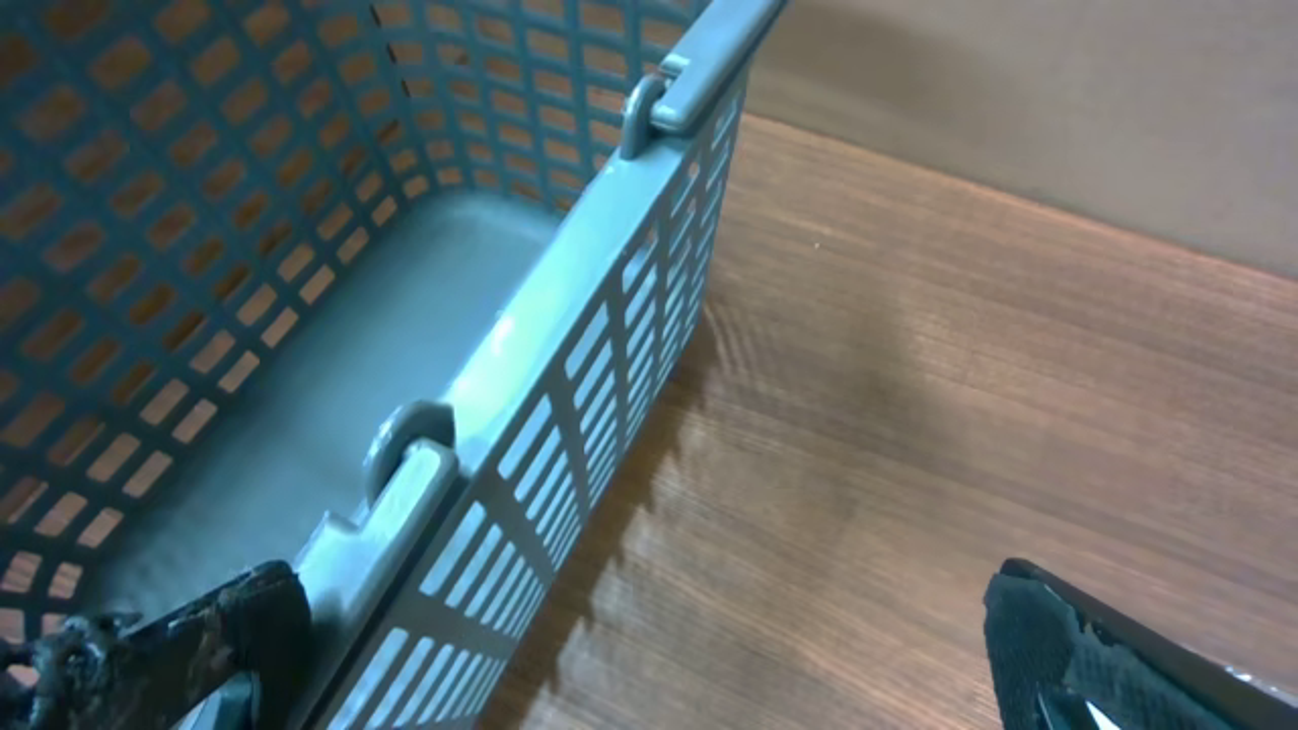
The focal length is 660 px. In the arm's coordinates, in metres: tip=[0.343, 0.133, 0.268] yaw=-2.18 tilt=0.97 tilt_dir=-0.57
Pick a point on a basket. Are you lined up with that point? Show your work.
Basket: at (362, 203)
Spot straight below the gripper: (680, 696)
Offset right in the image ≈ -0.210 m
Offset up in the image ≈ 0.294 m
Image right, in the arm's axes = (cos(yaw), sin(yaw)) = (cos(-2.18), sin(-2.18)) = (-0.572, -0.820)
Image up, in the arm's axes = (-sin(yaw), cos(yaw)) = (0.820, -0.572)
Move = offset right × image right + offset up × image up = -0.210 × (-0.572, -0.820) + 0.294 × (0.820, -0.572) = (0.361, 0.004) m
New position = tip + move = (0.343, 0.133) + (0.361, 0.004) = (0.704, 0.137) m
Distance to move = √(0.361² + 0.004²) = 0.361 m
Lined up (within 0.02 m)? 0.361 ≥ 0.02, so no
